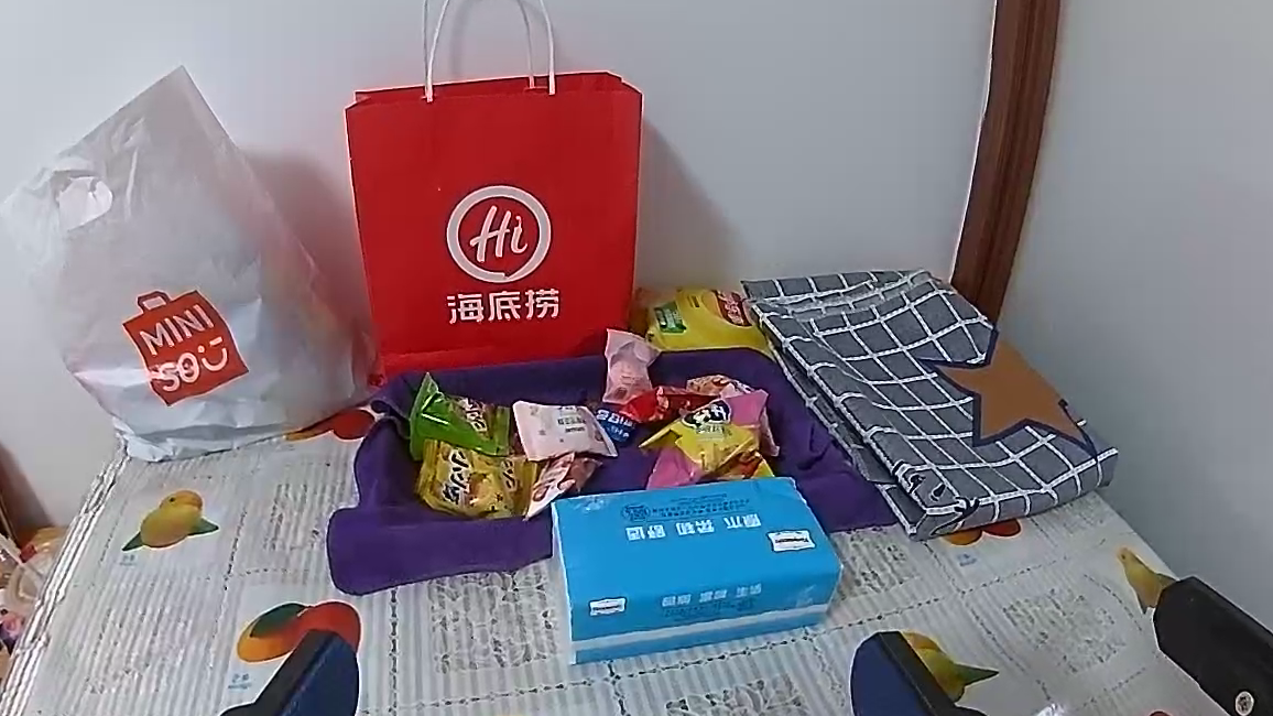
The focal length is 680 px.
Going straight from the purple cloth at pixel <387, 541> to the blue tissue pack at pixel <693, 565> covers 0.189 metres.
Of the purple cloth at pixel <387, 541> and the green packet at pixel <442, 416>, the one sitting further away is the green packet.
The real width of the blue tissue pack at pixel <693, 565> is roughly 0.093 metres.
The blue tissue pack at pixel <693, 565> is at a depth of 0.359 metres.
